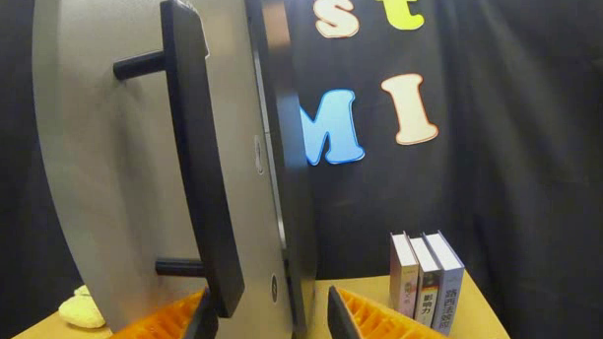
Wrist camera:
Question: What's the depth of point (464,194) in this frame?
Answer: About 109.6 centimeters

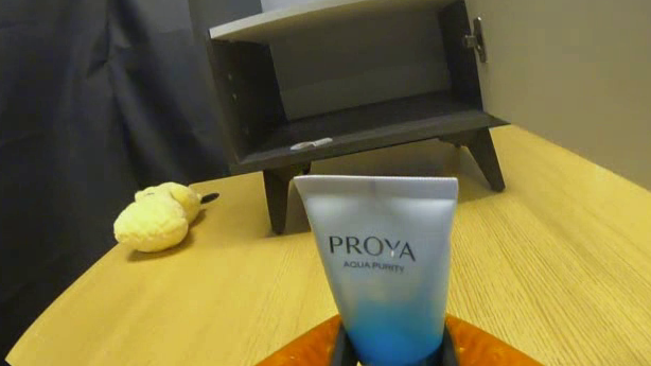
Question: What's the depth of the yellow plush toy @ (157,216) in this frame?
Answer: About 51.2 centimeters

